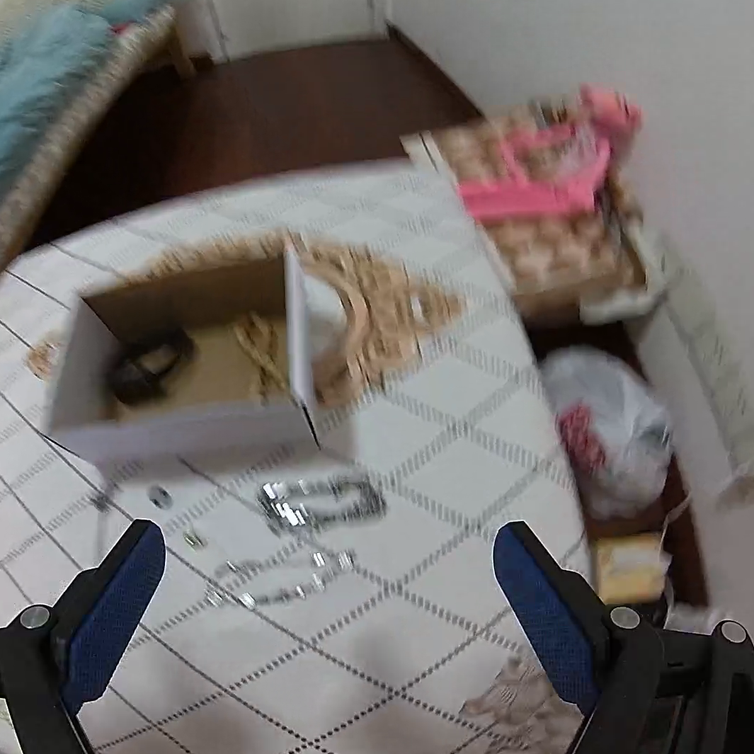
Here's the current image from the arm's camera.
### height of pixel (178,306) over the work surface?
Approximately 3.4 centimeters

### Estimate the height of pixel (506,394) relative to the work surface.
Approximately 0.0 centimeters

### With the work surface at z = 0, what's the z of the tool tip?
Approximately 14.4 centimeters

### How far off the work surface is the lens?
Approximately 27.6 centimeters

